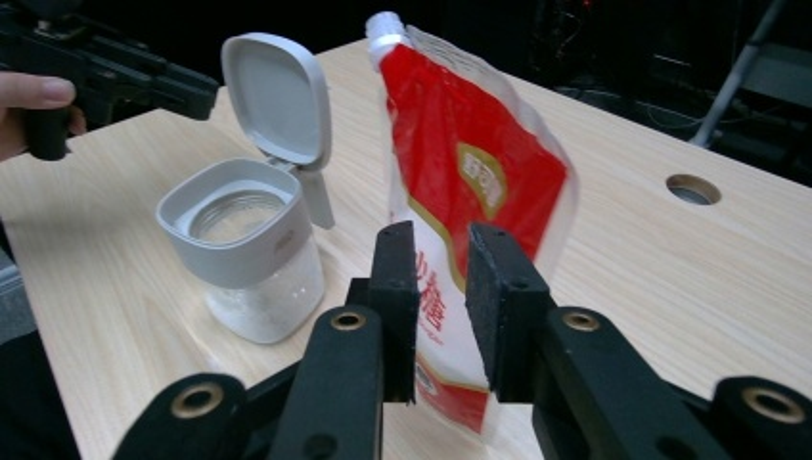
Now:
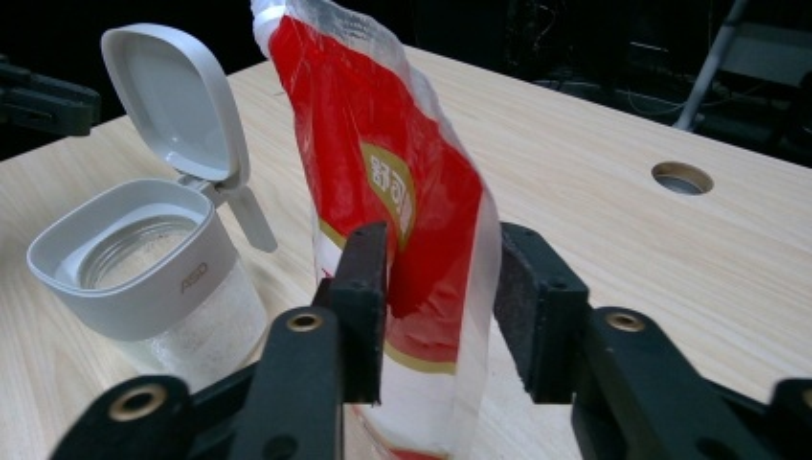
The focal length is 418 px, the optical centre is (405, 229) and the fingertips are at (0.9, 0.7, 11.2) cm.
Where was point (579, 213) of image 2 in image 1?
[598, 214]
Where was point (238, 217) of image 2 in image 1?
[306, 196]
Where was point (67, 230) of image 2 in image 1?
[183, 193]
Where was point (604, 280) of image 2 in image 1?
[617, 273]
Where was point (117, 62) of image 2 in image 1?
[231, 62]
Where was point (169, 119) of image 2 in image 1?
[265, 110]
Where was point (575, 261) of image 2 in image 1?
[593, 256]
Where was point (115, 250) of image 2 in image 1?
[214, 213]
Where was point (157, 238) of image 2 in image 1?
[244, 209]
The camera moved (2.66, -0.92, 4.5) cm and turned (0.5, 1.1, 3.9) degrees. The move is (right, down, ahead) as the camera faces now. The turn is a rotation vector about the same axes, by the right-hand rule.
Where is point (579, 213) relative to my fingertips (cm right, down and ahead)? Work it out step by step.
Same point in image 1: (598, 214)
Lens distortion: small
With the camera's turn undone = (598, 214) rotated by (-0.5, -1.1, -3.9) degrees = (587, 205)
Disparity in x = 587 - 579 = 8 px, too small to triangulate
Estimated depth ≈ 34.3 cm
Right of the camera = (x - centre x) × depth / focal length = (579 - 405) × 34.3 / 418 = 14.3 cm
Down from the camera = (y - centre y) × depth / focal length = (213 - 229) × 34.3 / 418 = -1.3 cm
Offset = (right, down, depth) - fingertips = (14.3, -1.3, 34.3) - (0.9, 0.7, 11.2) = (13.4, -2.0, 23.1) cm
Between the fingers? no
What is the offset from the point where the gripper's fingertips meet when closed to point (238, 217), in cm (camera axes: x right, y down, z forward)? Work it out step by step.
Same point in image 1: (306, 196)
Lens distortion: small
With the camera's turn undone = (306, 196) rotated by (-0.5, -1.1, -3.9) degrees = (296, 207)
Disparity in x = 296 - 238 = 58 px
Pixels from centre = 296 - 405 = -109 px
Depth = (focal length × move right - pixels from centre × move ahead) / disparity = (418 × 2.66 - (-109) × 4.5) / 58 = (1111.88 - (-490.5)) / 58 = 1602.38 / 58 = 27.6 cm
Right of the camera = (x - centre x) × depth / focal length = (238 - 405) × 27.6 / 418 = -11.0 cm
Down from the camera = (y - centre y) × depth / focal length = (217 - 229) × 27.6 / 418 = -0.8 cm
Offset = (right, down, depth) - fingertips = (-11.0, -0.8, 27.6) - (0.9, 0.7, 11.2) = (-11.9, -1.5, 16.4) cm
Between the fingers? no
